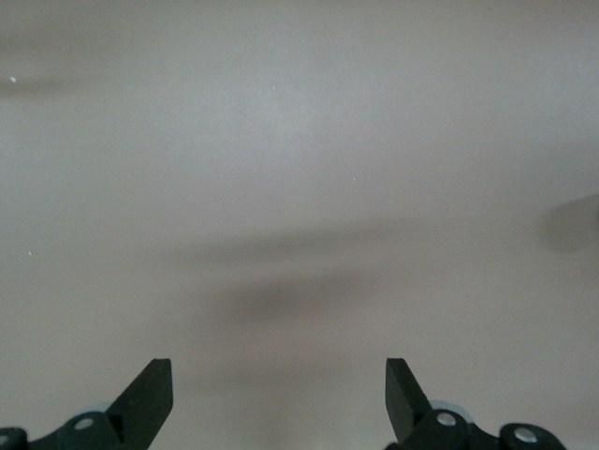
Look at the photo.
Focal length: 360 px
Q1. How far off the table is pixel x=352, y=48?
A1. 0.000 m.

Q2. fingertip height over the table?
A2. 0.388 m.

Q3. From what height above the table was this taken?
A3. 0.536 m.

